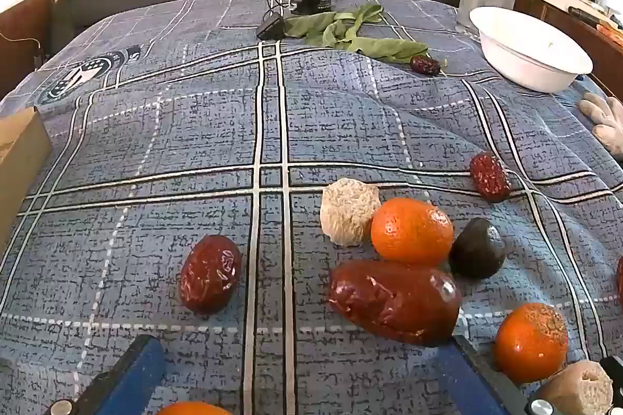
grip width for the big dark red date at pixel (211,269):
21 mm
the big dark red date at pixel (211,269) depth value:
114 mm
